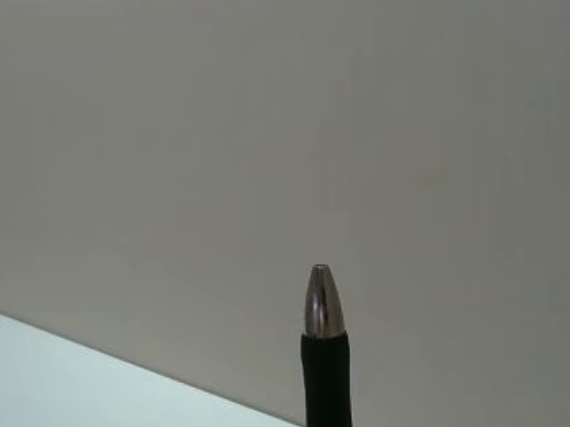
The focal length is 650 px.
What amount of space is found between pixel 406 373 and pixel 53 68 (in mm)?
371

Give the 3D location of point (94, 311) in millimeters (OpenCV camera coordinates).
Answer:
(-194, 100, 663)

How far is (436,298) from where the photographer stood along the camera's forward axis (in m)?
0.40

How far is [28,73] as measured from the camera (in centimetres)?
56.7

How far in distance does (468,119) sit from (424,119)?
0.03m

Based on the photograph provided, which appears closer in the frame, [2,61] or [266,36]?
[266,36]

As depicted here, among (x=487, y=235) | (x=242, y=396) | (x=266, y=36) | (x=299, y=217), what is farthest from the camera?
(x=242, y=396)

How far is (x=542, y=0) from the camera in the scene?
0.979 ft

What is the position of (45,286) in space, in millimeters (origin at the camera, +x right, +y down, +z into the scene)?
(-258, 79, 703)

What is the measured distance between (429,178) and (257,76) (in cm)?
12.9

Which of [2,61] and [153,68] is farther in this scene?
[2,61]

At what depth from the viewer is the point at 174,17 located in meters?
0.44

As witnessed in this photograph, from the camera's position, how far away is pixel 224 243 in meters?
0.50

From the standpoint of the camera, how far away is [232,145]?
45.7 centimetres

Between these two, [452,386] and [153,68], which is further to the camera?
[153,68]

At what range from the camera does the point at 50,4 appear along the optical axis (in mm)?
516

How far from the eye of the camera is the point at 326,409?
14.5 cm

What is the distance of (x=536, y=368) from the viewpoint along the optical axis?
0.38 meters

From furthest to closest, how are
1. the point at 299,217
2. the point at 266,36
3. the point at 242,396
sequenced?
the point at 242,396
the point at 299,217
the point at 266,36

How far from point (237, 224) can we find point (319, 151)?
0.10 m

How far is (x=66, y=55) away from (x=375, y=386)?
13.86 inches

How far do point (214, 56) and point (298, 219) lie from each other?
0.12 m

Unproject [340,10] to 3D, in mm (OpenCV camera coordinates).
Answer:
(31, -111, 365)
